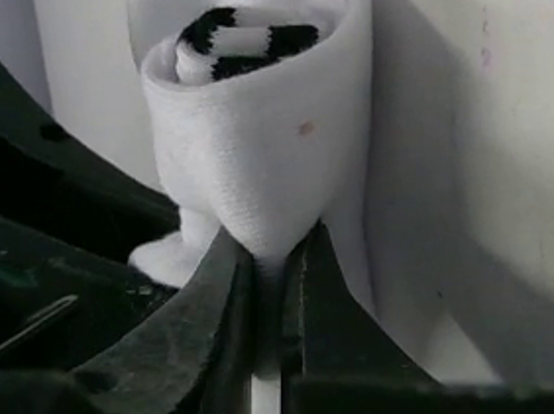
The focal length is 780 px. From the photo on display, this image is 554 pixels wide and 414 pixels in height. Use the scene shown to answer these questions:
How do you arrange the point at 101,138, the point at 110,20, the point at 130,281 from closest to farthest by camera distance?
the point at 130,281 → the point at 110,20 → the point at 101,138

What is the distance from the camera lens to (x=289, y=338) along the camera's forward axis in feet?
0.306

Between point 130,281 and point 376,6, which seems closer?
point 376,6

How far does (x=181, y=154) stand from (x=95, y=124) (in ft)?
1.245

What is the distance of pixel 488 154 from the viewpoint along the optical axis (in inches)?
4.63

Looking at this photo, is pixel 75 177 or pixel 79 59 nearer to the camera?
pixel 75 177

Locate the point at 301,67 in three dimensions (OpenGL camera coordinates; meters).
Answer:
(0.004, 0.022, -0.123)

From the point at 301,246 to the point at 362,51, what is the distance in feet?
0.114

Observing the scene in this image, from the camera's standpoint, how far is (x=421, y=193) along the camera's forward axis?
0.139 meters

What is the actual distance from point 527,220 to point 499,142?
12mm

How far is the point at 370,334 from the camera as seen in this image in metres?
0.091

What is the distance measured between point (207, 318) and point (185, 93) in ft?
0.136

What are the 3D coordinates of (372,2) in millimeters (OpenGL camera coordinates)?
(17, 37, -137)

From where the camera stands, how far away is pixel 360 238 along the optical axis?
155mm

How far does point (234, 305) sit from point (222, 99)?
33 mm

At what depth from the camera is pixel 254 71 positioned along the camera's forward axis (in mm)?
127

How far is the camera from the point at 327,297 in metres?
0.104

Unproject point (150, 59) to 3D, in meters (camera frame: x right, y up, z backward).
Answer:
(-0.022, 0.026, -0.135)

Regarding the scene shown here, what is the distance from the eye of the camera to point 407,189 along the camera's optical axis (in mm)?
143

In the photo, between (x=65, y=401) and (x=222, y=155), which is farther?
(x=222, y=155)

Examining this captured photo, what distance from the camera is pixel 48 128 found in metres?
0.223

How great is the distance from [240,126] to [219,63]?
0.014 meters

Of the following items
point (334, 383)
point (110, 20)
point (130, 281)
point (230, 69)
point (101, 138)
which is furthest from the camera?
point (101, 138)
